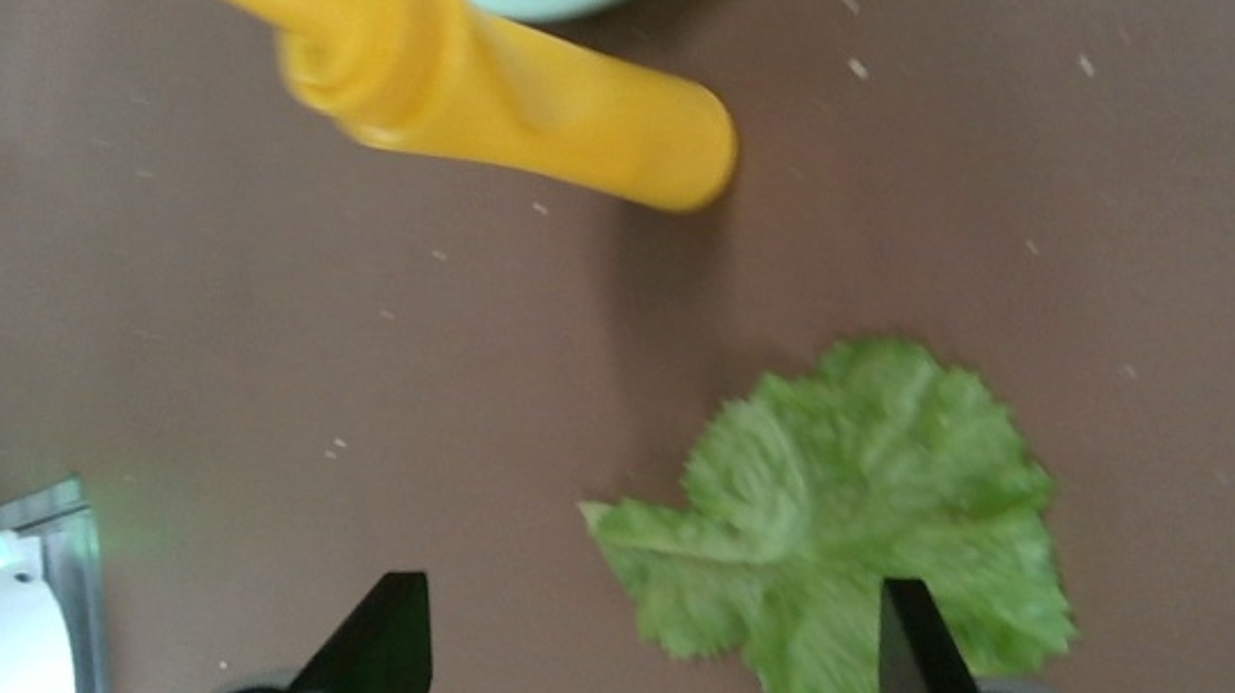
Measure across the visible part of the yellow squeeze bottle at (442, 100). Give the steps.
Actual size ≈ 3.8 cm
Edges: (418, 153), (483, 13)
Size in pixels = √((483 - 418)² + (153 - 13)²) = 154 px
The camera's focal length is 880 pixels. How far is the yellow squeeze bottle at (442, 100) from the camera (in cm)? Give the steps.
Distance = focal length · actual size / size in pixels = 880 · 3.8 / 154 = 21.7 cm
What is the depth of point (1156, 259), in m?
0.244
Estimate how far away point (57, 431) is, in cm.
55.5
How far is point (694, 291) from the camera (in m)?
0.320
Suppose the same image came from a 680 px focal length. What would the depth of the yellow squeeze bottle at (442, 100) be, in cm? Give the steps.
Distance = focal length · actual size / size in pixels = 680 · 3.8 / 154 = 16.8 cm
